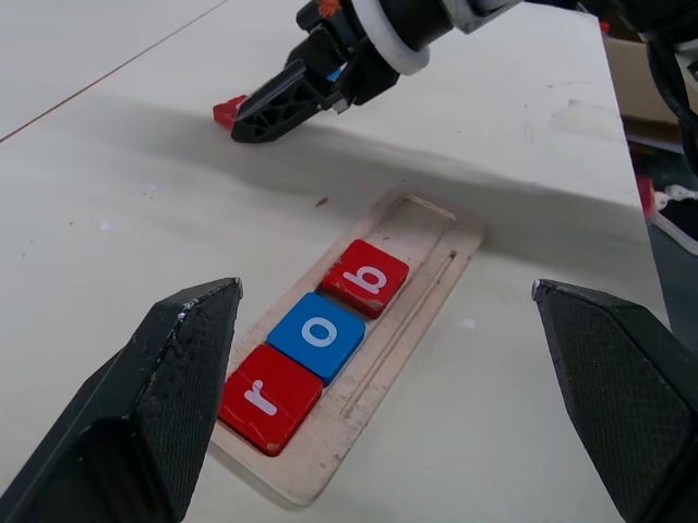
The camera sees the point at column 344, row 29 at a depth of 22.7 centimetres.
The camera sees the point at column 656, row 38 at a depth of 20.1 centimetres.
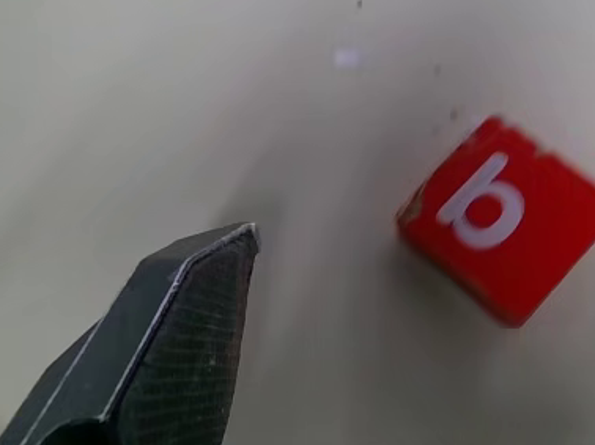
The camera sees the point at column 158, row 433 at a depth of 6.8 centimetres.
The camera sees the point at column 230, row 183 at a depth of 12.7 centimetres.
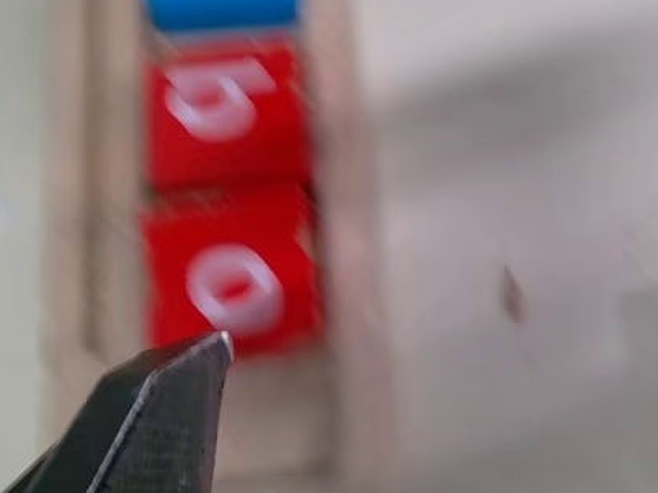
The camera sees the point at column 276, row 146 at a depth of 12.7 centimetres.
The camera sees the point at column 516, row 38 at a depth of 14.4 centimetres.
